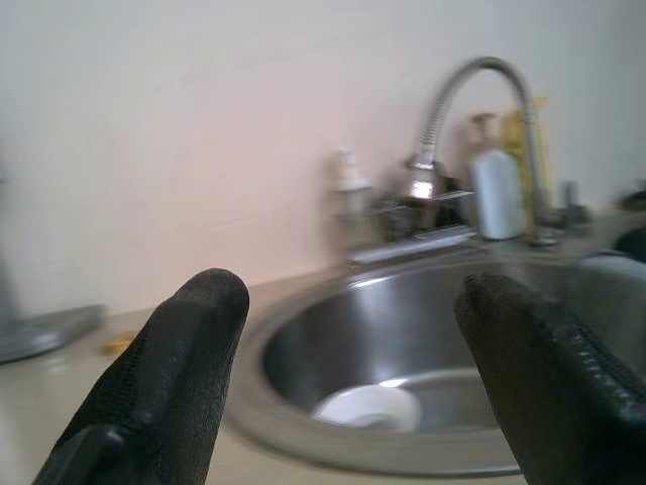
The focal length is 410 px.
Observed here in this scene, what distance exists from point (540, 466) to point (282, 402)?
25.1 centimetres

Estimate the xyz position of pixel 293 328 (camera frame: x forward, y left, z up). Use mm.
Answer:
(491, 37, -104)

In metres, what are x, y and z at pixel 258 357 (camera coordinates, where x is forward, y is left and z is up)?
(0.389, 0.062, -0.109)

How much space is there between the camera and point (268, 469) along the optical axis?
22.5cm

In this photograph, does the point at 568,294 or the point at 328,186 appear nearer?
the point at 568,294

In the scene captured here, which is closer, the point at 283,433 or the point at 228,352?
the point at 228,352

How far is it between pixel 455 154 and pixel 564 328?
0.615m

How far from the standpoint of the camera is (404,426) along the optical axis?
1.484 feet

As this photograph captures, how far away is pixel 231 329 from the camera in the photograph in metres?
0.092

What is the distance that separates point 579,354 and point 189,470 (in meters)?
0.064

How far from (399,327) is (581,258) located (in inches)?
9.31

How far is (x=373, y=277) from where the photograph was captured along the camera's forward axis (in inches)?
22.52

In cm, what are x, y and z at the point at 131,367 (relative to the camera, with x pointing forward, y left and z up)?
(6.2, 2.9, -1.9)

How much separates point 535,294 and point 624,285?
1.266ft

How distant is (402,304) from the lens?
1.861ft

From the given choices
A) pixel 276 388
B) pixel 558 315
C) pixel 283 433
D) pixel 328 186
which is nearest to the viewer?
pixel 558 315

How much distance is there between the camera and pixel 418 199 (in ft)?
1.345

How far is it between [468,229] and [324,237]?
0.219 meters

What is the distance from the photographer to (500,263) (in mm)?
533

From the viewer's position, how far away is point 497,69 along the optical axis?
50.1 centimetres

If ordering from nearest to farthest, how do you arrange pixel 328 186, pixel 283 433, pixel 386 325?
pixel 283 433
pixel 386 325
pixel 328 186

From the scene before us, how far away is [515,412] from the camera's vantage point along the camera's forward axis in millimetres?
76

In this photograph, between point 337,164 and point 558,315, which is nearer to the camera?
point 558,315
